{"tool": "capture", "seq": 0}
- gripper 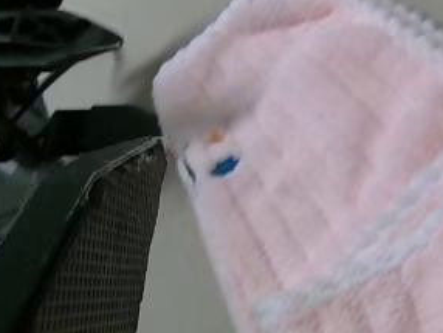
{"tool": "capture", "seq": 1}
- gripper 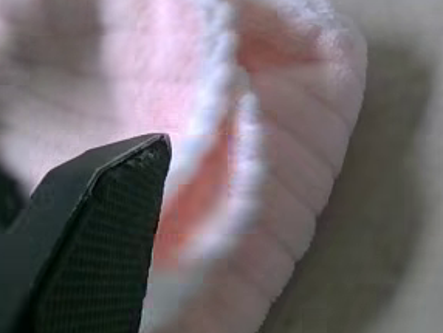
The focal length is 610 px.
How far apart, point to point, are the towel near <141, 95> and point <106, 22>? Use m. 0.025 m
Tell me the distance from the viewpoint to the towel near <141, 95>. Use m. 0.177 m
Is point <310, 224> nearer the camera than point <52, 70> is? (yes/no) yes
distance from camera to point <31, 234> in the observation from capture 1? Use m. 0.070 m
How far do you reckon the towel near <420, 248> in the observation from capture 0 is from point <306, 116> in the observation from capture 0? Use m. 0.089 m
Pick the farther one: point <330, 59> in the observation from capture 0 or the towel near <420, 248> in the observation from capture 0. point <330, 59> in the observation from capture 0
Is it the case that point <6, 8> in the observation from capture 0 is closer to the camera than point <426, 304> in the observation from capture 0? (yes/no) no
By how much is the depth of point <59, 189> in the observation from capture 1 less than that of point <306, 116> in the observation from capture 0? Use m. 0.174 m
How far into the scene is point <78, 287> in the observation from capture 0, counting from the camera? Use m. 0.072 m
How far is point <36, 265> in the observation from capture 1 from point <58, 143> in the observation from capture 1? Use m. 0.129 m
